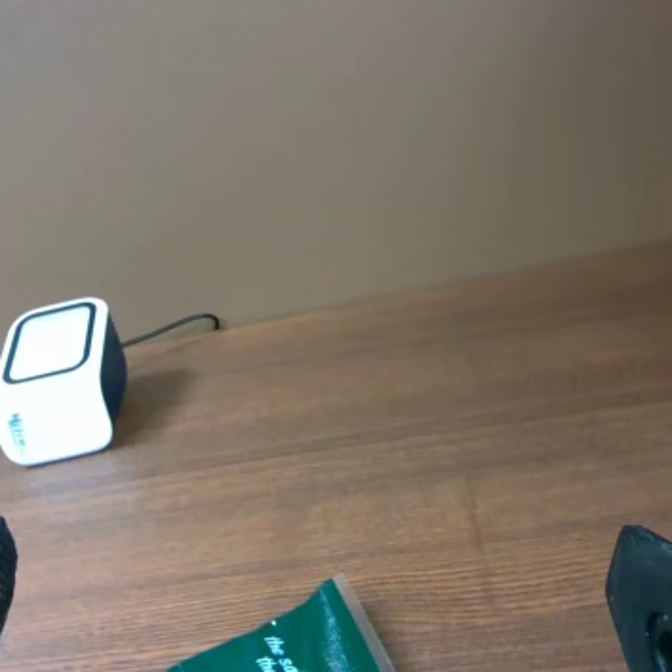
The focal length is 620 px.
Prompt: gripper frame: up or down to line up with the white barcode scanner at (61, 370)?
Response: Down

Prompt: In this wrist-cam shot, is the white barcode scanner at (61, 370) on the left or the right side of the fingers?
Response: Left

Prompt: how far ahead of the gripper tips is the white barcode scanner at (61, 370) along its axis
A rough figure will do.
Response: Around 0.34m

